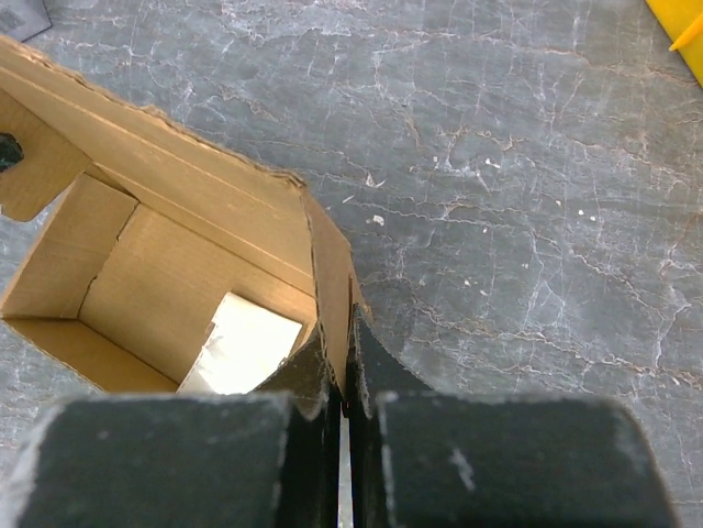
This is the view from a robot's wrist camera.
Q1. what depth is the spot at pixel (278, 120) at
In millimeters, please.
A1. Depth: 282 mm.

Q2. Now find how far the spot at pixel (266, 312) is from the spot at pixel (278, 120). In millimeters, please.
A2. roughly 126 mm

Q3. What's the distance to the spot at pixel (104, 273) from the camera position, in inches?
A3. That's 11.0 in.

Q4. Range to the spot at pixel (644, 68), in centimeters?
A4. About 25.6 cm.

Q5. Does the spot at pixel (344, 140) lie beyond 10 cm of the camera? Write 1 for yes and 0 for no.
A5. 1

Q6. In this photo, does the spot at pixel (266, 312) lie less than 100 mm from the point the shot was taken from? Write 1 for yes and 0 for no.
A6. 0

